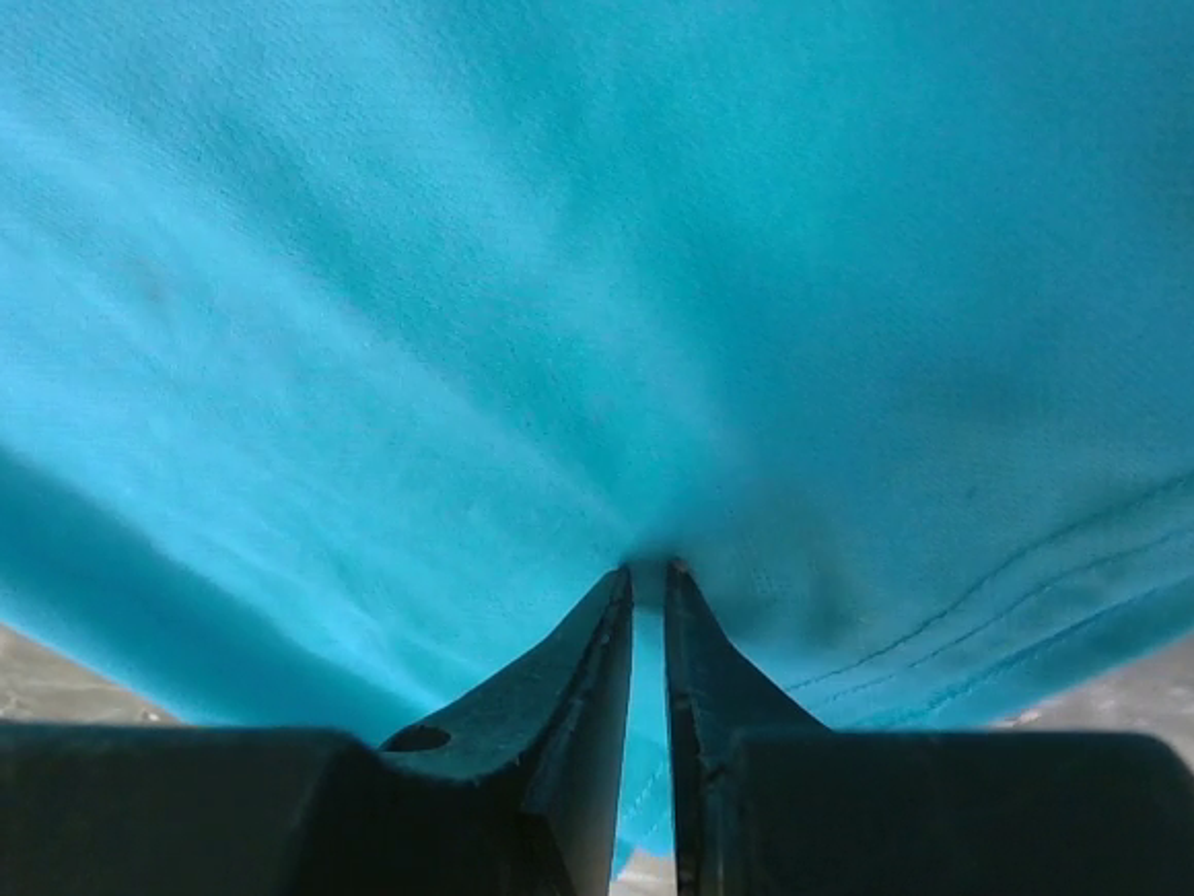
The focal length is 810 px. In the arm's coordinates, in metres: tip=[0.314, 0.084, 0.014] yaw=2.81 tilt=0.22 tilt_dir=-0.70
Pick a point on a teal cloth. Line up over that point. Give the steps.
Teal cloth: pixel (898, 314)
Going straight down, the gripper lands at: (649, 577)
Gap right in the image ≈ 0.034 m
Gap up in the image ≈ 0.063 m
Image right, in the arm's axes = (cos(yaw), sin(yaw)) = (cos(2.81), sin(2.81)) = (-0.946, 0.326)
Image up, in the arm's axes = (-sin(yaw), cos(yaw)) = (-0.326, -0.946)
Move = gap right × image right + gap up × image up = 0.034 × (-0.946, 0.326) + 0.063 × (-0.326, -0.946) = (-0.053, -0.049) m
Goal = tip + move = (0.314, 0.084) + (-0.053, -0.049) = (0.261, 0.035) m
Length of the move = √((-0.053)² + (-0.049)²) = 0.072 m
Lined up before moving (within 0.02 m)? 0.072 ≥ 0.02, so no
